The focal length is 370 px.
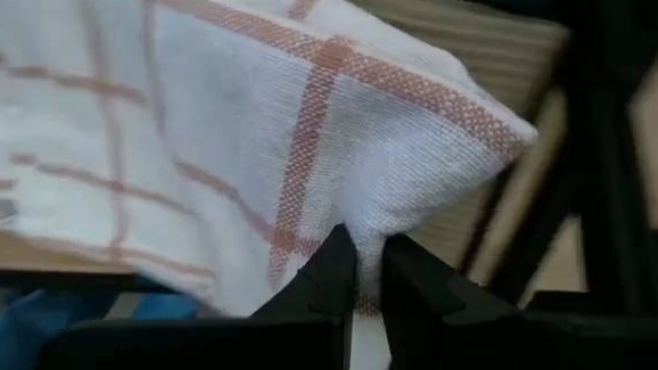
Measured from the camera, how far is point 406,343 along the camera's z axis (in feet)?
0.242

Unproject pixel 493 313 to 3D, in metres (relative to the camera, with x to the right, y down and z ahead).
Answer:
(0.026, 0.020, 0.058)

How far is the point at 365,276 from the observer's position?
0.092 metres

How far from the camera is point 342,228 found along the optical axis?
0.099 m

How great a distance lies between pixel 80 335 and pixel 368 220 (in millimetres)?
70

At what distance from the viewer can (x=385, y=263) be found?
0.085 meters

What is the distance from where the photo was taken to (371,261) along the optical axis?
91 millimetres

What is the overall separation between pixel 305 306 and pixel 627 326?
1.64 inches

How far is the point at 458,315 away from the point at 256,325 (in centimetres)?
3.7

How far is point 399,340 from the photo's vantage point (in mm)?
79

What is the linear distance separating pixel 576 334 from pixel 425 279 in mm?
37

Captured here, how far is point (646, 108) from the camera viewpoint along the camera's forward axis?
234 millimetres

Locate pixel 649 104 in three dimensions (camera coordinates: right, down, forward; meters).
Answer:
(0.207, -0.052, 0.232)

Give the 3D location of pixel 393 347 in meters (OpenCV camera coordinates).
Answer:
(0.015, 0.037, 0.083)

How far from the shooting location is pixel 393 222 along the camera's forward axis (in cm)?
9.4

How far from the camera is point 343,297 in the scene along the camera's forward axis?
64 mm
